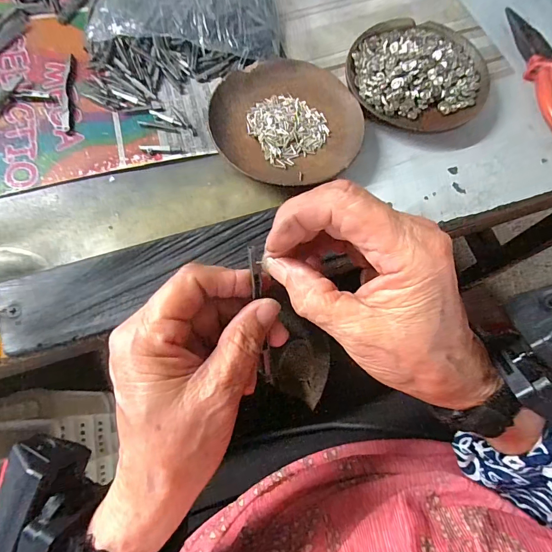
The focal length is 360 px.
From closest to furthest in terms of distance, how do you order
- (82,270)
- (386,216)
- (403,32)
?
(386,216)
(82,270)
(403,32)

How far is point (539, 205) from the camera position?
29.0 centimetres

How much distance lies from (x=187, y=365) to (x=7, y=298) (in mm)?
146

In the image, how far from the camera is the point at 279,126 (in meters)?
0.277

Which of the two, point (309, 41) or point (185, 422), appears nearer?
point (185, 422)

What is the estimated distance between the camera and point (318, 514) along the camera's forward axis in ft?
0.777

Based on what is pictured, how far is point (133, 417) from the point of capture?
0.508 ft

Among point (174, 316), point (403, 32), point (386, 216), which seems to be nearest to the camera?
point (386, 216)

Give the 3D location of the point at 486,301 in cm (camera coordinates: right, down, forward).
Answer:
(56.9, 7.0, 96.8)

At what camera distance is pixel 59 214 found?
0.854 feet

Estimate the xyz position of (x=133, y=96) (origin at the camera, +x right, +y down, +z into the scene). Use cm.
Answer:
(-11.4, -14.4, 29.1)

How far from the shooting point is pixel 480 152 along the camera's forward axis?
289 mm

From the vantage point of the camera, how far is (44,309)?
0.751ft

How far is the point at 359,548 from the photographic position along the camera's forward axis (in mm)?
206

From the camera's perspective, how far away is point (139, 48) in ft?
0.978

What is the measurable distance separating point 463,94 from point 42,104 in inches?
13.32

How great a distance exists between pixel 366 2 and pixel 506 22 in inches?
5.04

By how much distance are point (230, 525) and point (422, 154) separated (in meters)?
0.337

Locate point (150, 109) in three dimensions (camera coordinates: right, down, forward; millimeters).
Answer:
(-99, -132, 288)

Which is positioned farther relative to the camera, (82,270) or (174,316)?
(82,270)

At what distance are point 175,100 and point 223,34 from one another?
67mm

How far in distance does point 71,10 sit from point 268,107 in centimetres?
20.8

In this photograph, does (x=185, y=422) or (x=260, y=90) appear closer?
(x=185, y=422)
